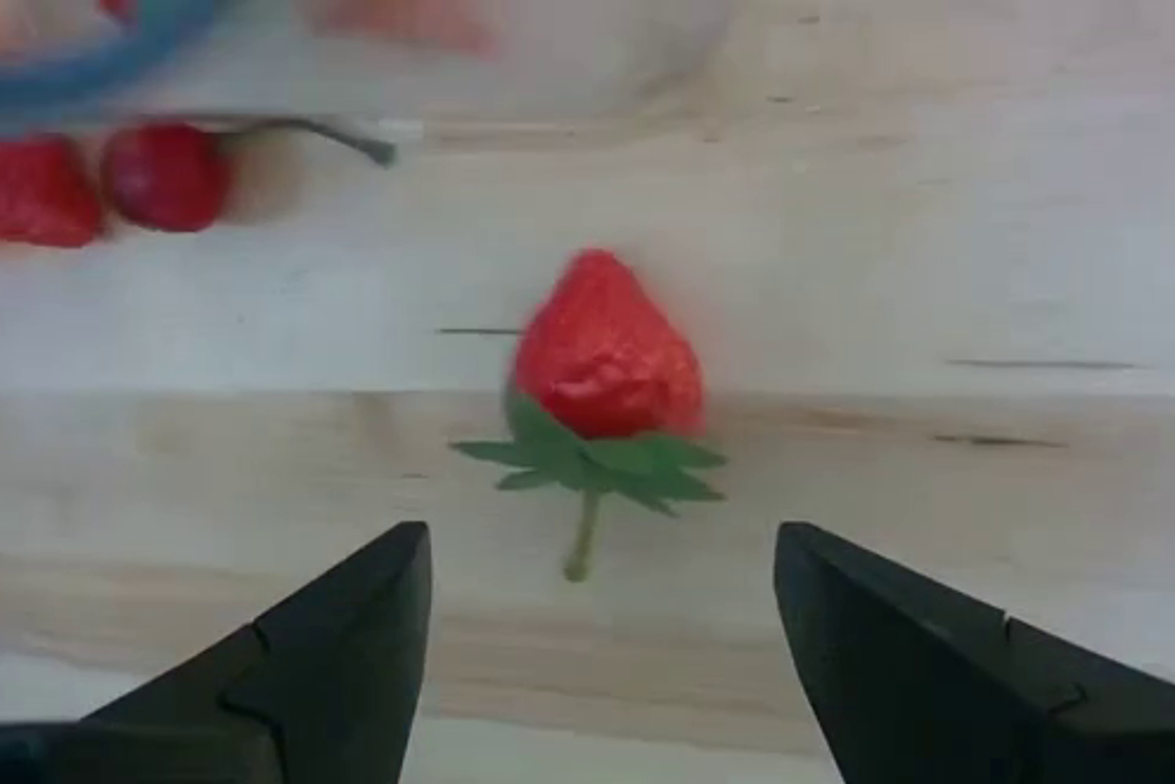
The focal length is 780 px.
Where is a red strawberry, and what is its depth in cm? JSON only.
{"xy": [3, 188], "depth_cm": 15.2}
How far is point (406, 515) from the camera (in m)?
0.160
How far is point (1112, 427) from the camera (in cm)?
11.4
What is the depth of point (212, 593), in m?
0.185
